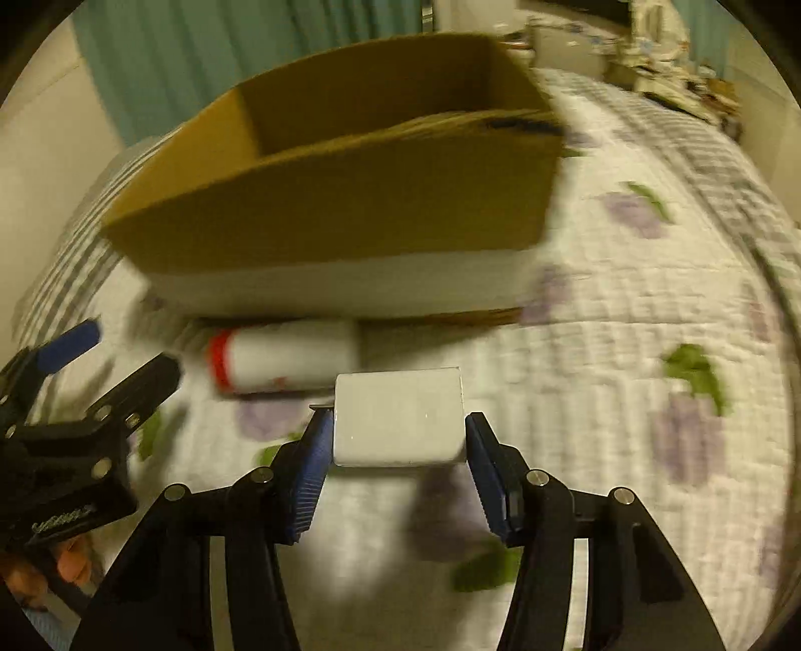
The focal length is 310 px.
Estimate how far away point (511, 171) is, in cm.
7.9
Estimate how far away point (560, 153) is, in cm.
7.2
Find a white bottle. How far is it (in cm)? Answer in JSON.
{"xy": [293, 355], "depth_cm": 13.8}
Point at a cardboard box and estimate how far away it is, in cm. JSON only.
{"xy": [374, 179], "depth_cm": 8.4}
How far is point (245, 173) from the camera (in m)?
0.080
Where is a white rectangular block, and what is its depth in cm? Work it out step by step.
Pixel: (393, 419)
Opposite edges: (335, 422), (463, 415)
Size in pixels = √((463 − 335)² + (422 − 415)²) = 128 px
Real size ≈ 4.8 cm
Depth = focal length × real size / size in pixels = 310 × 4.8 / 128 = 11.6 cm
